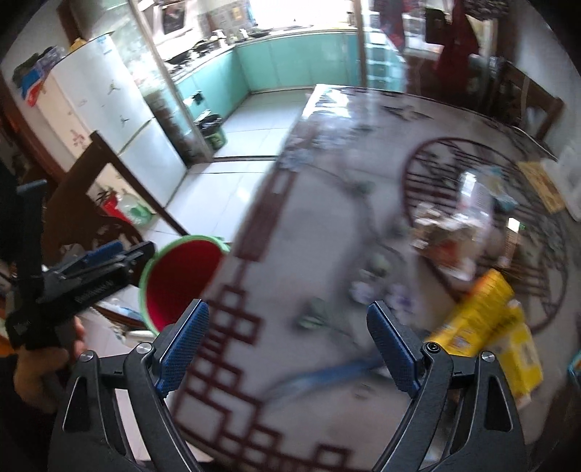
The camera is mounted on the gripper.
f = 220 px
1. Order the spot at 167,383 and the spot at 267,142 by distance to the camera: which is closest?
spot at 167,383
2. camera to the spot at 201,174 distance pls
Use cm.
170.8
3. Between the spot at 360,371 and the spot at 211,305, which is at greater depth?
spot at 211,305
